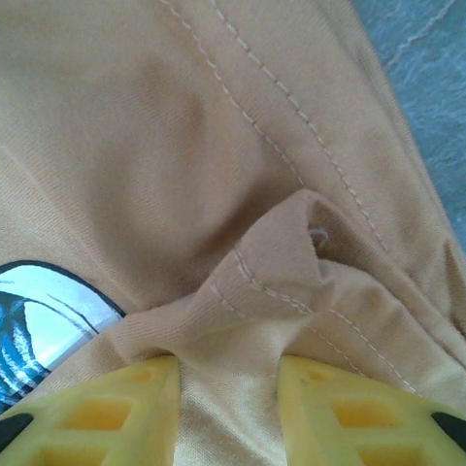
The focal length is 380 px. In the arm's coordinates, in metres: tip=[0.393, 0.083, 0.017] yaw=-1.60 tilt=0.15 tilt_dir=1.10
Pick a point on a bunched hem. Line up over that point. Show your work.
Bunched hem: at (273, 282)
Going straight down, the gripper lands at: (229, 372)
Gap right in the image: about 0.009 m
Gap up in the image: about 0.031 m
Image right, in the arm's axes = (cos(yaw), sin(yaw)) = (cos(-1.60), sin(-1.60)) = (-0.029, -1.000)
Image up, in the arm's axes = (-sin(yaw), cos(yaw)) = (1.000, -0.029)
Move = gap right * image right + gap up * image up = 0.009 * (-0.029, -1.000) + 0.031 * (1.000, -0.029) = (0.031, -0.010) m
Goal = tip + move = (0.393, 0.083) + (0.031, -0.010) = (0.424, 0.073) m
Length of the move = sqrt(0.031^2 + (-0.010)^2) = 0.033 m
Lined up to begin with (within 0.02 m)? 0.033 >= 0.02, so no
